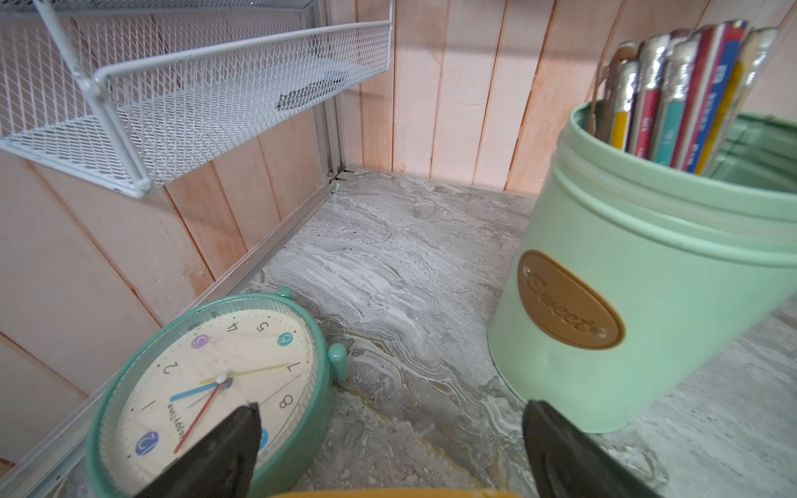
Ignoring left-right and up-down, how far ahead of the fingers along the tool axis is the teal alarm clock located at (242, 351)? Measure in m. around 0.075 m
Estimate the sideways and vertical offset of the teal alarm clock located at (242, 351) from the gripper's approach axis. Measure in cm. left: 9.8 cm, down: 4.8 cm
